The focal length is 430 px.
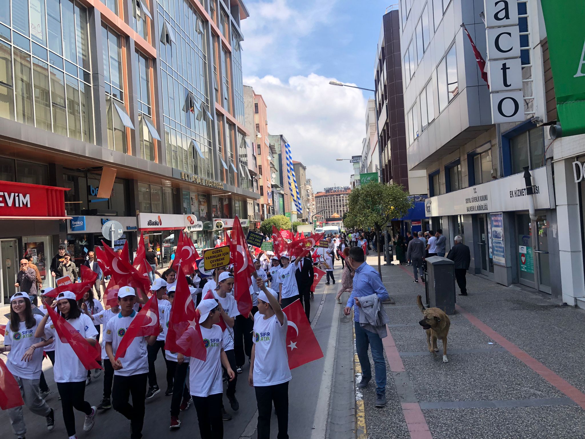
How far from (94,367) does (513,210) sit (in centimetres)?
1193

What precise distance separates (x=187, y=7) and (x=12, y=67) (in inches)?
846

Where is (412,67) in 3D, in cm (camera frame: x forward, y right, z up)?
(2292, 640, 814)

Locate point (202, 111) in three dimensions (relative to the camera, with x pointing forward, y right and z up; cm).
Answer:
(3419, -720, 864)

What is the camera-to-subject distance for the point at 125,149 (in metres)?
21.8

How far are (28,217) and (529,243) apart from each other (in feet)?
53.8

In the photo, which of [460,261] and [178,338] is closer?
[178,338]

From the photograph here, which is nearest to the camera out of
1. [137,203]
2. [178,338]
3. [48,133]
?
[178,338]

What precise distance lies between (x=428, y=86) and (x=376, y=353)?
16.4m

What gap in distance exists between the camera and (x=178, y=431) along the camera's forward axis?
5141mm

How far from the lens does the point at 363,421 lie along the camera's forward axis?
494 cm

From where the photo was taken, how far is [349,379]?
21.8ft

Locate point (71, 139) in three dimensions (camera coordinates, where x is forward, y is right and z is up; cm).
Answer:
(1662, -856, 311)

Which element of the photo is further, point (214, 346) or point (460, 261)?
point (460, 261)

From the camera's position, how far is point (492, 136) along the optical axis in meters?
14.5

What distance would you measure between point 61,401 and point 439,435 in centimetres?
423

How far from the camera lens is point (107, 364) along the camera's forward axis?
18.7 feet

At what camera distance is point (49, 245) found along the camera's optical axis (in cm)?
1741

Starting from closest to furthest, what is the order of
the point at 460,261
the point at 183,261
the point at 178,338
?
the point at 178,338
the point at 183,261
the point at 460,261

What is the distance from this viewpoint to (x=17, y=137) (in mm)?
13953

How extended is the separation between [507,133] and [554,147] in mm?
3219

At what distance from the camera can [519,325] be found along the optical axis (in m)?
8.41
